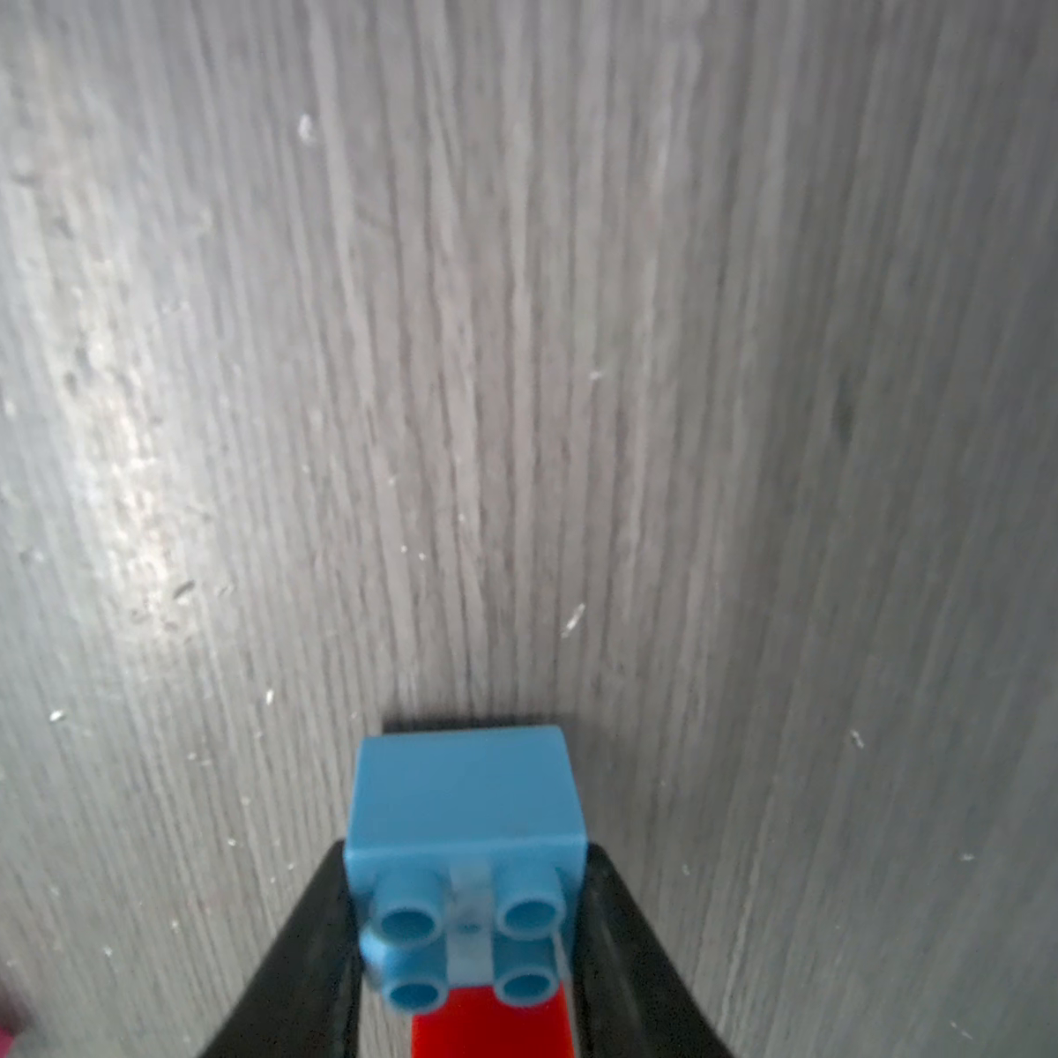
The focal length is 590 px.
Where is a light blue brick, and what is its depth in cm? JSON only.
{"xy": [464, 850], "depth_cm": 7.7}
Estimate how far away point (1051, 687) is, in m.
0.100
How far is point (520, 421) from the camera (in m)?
0.079
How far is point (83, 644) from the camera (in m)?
0.088
